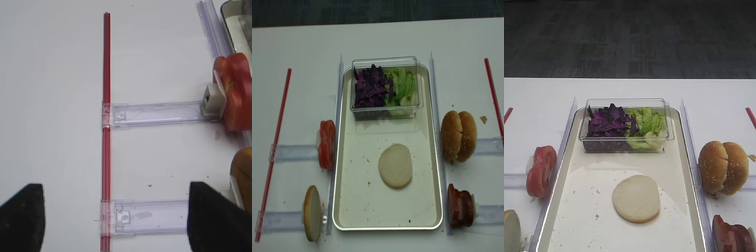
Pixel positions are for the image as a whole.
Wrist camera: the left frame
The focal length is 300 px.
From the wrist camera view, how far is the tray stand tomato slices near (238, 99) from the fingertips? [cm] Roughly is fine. 26
